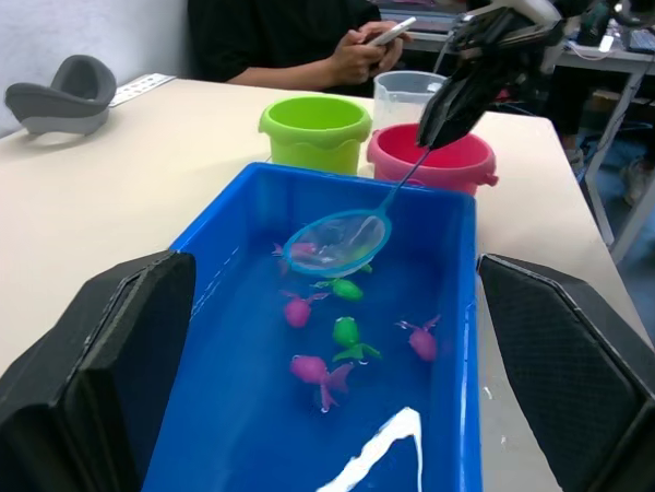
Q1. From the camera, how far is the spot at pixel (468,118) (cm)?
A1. Around 30.2 cm.

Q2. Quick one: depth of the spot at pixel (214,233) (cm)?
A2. Depth: 31.9 cm.

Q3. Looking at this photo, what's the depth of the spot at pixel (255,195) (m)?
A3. About 0.382 m from the camera.

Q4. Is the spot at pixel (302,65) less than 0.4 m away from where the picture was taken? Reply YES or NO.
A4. NO

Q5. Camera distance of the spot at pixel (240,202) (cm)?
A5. 35.4 cm.

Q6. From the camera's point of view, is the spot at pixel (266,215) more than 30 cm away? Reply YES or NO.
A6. YES

